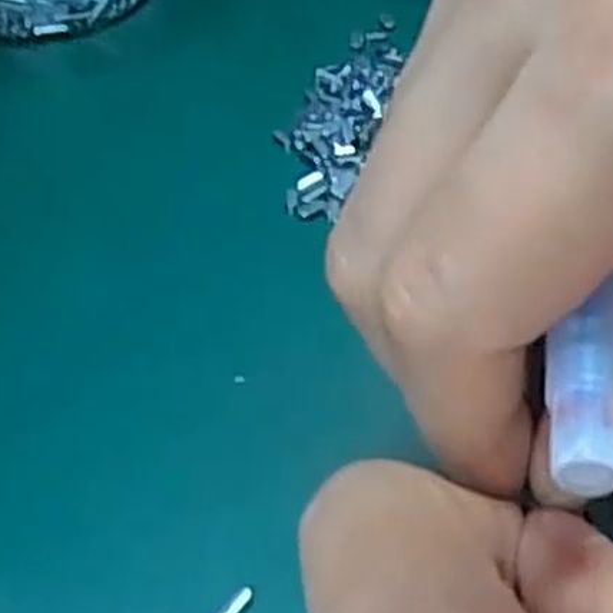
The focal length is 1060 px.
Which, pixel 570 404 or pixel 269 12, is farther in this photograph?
pixel 269 12

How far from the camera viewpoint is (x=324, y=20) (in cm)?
34.3

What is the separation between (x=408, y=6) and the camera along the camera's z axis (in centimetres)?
33.9

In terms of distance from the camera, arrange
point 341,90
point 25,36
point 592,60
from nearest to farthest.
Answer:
1. point 592,60
2. point 341,90
3. point 25,36

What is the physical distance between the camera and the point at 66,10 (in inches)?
12.96

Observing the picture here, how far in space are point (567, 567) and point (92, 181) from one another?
23.3cm

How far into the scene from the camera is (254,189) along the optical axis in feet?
1.06

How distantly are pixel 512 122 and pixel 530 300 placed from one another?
20 millimetres

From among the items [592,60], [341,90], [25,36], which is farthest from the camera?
[25,36]

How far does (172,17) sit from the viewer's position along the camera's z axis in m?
0.35

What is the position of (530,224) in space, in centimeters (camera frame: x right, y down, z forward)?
(2.4, -0.9, 11.3)

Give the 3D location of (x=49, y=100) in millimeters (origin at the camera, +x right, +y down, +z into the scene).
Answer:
(-77, -62, 326)

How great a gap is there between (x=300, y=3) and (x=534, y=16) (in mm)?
251

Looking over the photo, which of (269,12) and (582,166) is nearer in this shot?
(582,166)

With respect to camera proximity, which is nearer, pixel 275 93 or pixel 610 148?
pixel 610 148

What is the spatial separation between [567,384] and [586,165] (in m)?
0.03

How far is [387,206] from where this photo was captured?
13.4 cm

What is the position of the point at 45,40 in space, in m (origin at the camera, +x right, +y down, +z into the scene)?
(-0.080, -0.082, 0.332)

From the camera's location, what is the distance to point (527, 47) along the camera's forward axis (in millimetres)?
115

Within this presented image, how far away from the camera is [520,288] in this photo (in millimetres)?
118

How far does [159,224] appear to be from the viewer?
0.33 m
